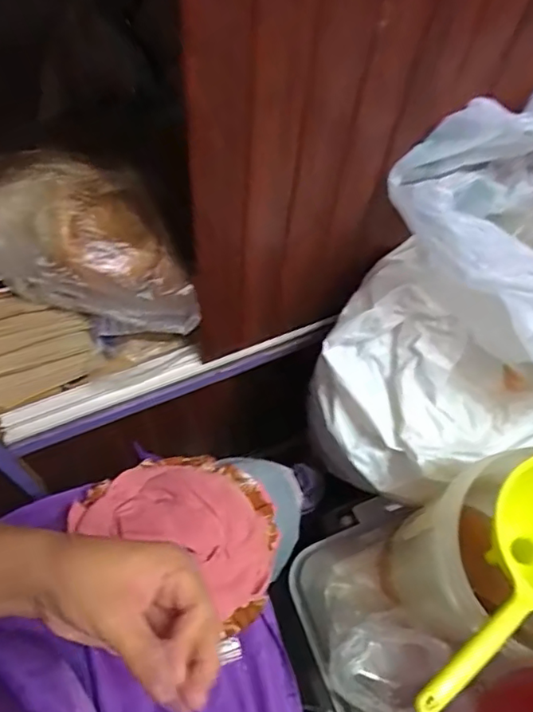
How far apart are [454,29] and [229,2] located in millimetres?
177

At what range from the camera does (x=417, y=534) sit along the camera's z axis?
506 mm

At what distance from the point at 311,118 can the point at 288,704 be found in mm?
446

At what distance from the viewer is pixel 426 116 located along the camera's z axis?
46.3cm

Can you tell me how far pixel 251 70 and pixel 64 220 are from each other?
209mm

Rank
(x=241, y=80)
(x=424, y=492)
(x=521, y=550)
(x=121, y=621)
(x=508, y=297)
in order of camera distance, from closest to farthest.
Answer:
(x=121, y=621) → (x=241, y=80) → (x=508, y=297) → (x=521, y=550) → (x=424, y=492)

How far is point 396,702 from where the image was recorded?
1.723 ft

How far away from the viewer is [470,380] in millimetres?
568

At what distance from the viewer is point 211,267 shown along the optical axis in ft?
1.677

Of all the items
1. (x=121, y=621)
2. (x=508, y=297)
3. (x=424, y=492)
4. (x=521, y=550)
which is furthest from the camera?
(x=424, y=492)

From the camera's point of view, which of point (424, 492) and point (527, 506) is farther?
point (424, 492)

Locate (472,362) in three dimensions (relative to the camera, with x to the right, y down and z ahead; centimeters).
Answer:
(19.9, 0.8, 56.6)

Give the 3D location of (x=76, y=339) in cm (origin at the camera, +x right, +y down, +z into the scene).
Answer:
(-18.5, -1.5, 54.5)

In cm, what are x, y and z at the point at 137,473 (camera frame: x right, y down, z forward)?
(-11.8, 10.7, 50.1)

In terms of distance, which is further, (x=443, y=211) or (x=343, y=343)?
(x=343, y=343)

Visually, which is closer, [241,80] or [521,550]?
[241,80]

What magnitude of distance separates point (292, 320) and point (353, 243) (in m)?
0.109

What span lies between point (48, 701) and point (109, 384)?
31.9 cm

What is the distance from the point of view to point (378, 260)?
0.598 m

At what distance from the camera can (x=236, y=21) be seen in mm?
317

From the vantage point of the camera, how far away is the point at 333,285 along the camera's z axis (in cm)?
60.4

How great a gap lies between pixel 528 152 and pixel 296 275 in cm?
22.1

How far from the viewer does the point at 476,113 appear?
460 millimetres
